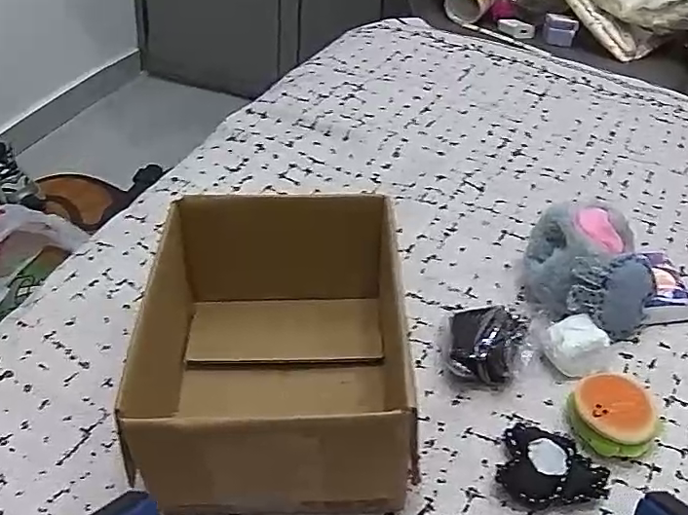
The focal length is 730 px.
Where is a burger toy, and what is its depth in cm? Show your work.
Position in the image: (612, 413)
Opposite edges: (567, 416), (659, 416)
Size in pixels = 659 - 567 = 92 px
Physical size ≈ 6.0 cm
Depth = focal length * physical size / size in pixels = 730 * 6.0 / 92 = 47.6 cm
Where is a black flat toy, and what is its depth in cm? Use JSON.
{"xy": [550, 464], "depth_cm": 43.0}
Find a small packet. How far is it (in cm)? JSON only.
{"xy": [665, 288], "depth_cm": 54.2}
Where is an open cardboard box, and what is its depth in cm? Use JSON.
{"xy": [268, 357], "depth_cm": 50.8}
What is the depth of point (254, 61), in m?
1.723
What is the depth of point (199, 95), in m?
1.781
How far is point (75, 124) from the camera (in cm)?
164.0
